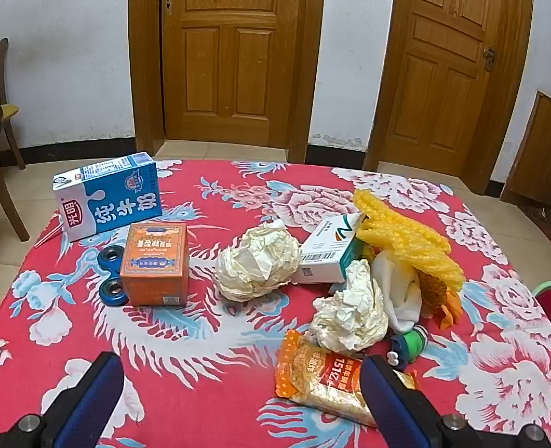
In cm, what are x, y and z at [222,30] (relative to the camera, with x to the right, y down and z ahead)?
(-27.2, -113.6, 160.0)

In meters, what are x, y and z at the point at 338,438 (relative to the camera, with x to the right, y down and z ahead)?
(0.042, 0.128, 0.160)

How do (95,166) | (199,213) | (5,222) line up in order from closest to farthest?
(95,166) → (199,213) → (5,222)

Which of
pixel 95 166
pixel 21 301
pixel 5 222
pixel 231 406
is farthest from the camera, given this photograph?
pixel 5 222

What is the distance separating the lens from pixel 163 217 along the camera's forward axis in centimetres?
33.1

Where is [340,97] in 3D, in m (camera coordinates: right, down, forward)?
(0.360, -0.690, 1.625)

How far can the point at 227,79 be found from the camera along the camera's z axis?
1.77m

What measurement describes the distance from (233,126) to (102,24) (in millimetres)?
1026

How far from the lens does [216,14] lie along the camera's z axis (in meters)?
1.54

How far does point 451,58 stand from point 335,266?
2100 millimetres

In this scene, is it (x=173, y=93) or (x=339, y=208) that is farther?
(x=173, y=93)

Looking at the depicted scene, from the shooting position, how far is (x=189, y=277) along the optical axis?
261 millimetres

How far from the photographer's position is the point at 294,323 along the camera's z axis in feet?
0.76

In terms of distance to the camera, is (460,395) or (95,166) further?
(95,166)

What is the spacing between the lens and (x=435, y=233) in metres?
0.22

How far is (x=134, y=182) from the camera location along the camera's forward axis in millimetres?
296

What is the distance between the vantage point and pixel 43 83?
1409 mm

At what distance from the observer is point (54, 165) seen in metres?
1.68

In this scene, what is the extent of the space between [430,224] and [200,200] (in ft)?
0.95

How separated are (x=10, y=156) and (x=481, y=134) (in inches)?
126.58

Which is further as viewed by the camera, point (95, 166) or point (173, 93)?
point (173, 93)

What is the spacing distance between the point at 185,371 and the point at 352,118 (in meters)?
1.73

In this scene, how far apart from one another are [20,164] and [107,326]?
2126 mm
